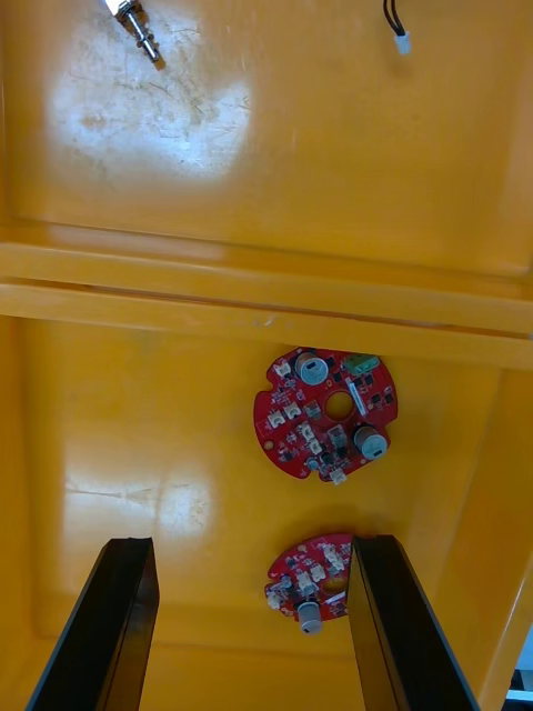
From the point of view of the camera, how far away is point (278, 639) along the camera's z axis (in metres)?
0.34

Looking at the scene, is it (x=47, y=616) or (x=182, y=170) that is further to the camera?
(x=47, y=616)

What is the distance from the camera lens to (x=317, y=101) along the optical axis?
22.7cm

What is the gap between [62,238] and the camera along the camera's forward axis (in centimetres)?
22.7

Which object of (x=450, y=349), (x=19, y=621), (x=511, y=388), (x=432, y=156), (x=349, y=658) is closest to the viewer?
(x=450, y=349)

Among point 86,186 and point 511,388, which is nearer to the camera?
point 86,186

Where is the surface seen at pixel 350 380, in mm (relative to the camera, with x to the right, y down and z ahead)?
(58, 22, 266)

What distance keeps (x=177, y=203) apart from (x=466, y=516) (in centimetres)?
27.7

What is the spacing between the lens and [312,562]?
29.5 centimetres

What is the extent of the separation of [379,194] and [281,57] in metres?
0.09

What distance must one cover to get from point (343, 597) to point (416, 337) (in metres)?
0.22

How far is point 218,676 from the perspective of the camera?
12.78 inches

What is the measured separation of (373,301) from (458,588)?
0.770 ft

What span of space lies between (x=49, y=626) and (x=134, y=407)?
20.0 cm

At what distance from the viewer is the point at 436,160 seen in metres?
0.24

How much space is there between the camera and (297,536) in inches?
12.05

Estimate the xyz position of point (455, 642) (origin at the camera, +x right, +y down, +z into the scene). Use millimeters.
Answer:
(138, 206, 298)

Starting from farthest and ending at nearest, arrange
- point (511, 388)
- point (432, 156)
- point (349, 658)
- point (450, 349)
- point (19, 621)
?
point (349, 658) > point (19, 621) > point (511, 388) > point (432, 156) > point (450, 349)

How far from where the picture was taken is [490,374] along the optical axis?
273mm

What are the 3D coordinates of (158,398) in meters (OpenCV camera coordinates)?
(-0.061, 0.034, 0.274)

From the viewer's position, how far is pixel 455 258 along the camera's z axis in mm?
251

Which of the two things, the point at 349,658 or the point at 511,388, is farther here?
the point at 349,658

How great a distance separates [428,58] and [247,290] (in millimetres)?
156
